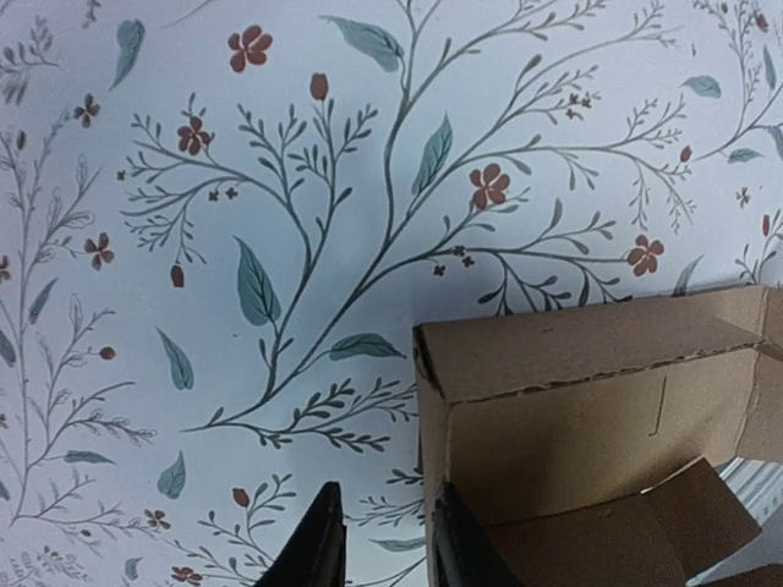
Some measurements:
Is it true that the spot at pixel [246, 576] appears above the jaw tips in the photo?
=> No.
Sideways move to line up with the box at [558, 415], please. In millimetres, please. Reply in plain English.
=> In the left-right direction, the box at [558, 415] is displaced from the claw by 65 millimetres right.
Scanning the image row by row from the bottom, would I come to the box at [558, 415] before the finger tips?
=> No.
